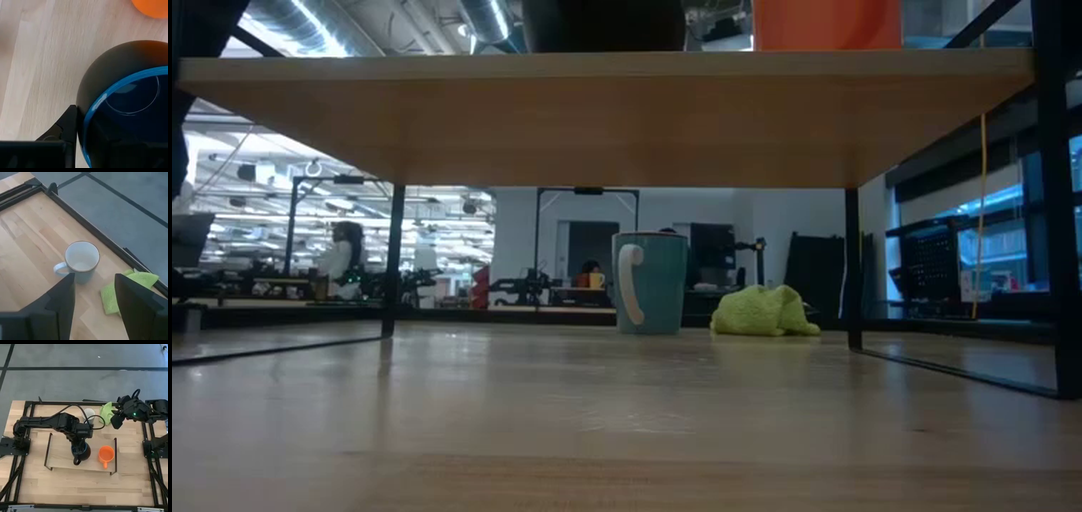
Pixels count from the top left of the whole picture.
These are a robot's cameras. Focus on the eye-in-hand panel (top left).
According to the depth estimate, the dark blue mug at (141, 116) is sixteen centimetres from the camera.
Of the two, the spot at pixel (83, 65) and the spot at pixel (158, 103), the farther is the spot at pixel (83, 65).
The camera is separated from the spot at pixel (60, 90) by thirty-four centimetres.
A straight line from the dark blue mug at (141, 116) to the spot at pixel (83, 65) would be twenty-one centimetres long.
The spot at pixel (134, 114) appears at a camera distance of seventeen centimetres.
